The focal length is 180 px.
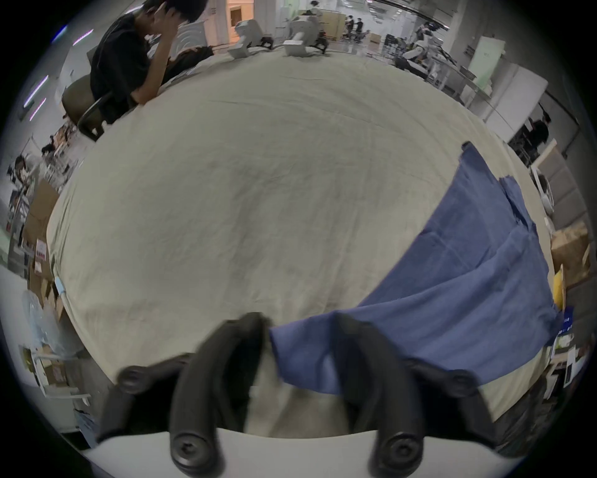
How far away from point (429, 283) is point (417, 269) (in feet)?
0.06

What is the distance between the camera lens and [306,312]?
0.11 metres

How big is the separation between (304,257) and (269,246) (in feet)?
0.09

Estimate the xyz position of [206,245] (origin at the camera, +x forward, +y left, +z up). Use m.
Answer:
(0.121, 0.069, -0.004)

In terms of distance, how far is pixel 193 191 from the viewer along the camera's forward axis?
13.9 cm

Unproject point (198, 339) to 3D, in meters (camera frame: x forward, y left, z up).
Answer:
(0.096, 0.069, -0.068)

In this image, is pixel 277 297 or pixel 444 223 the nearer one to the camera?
pixel 277 297

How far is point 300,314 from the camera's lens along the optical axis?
0.11 metres

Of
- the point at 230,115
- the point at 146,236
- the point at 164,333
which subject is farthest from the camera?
the point at 230,115

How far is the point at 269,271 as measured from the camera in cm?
11.7

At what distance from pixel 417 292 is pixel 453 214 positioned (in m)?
0.10

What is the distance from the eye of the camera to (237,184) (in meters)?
0.14

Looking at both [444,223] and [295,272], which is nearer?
[295,272]

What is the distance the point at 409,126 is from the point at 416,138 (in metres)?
0.03

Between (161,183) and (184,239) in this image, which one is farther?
(161,183)

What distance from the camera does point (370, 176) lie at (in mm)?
154

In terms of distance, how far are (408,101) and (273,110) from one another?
0.31 metres

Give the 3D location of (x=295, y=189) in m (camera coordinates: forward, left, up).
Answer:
(0.143, 0.003, 0.042)

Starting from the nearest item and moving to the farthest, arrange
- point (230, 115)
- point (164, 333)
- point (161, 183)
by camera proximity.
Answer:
1. point (164, 333)
2. point (161, 183)
3. point (230, 115)

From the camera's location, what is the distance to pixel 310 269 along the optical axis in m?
0.12

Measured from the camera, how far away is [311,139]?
170 mm

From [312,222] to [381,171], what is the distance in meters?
0.10

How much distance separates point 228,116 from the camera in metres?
0.19
